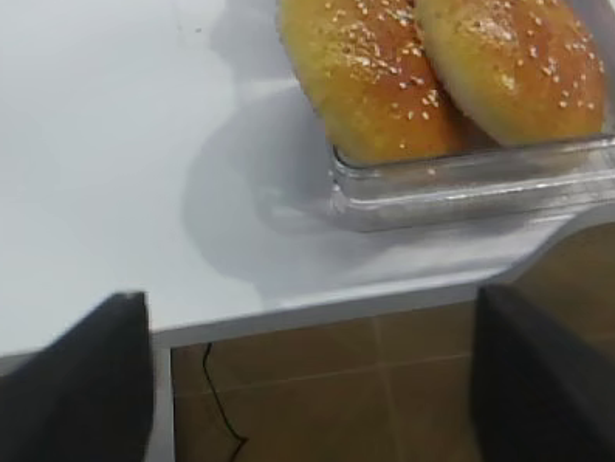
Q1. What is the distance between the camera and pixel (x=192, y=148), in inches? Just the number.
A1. 12.8

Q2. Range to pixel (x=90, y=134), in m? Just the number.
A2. 0.332

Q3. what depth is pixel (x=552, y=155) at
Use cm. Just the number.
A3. 25.6

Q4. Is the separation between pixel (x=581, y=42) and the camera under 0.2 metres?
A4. no

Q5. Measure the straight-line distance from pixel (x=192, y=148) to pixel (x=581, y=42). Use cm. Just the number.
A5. 16.1

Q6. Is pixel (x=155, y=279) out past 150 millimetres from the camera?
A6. yes

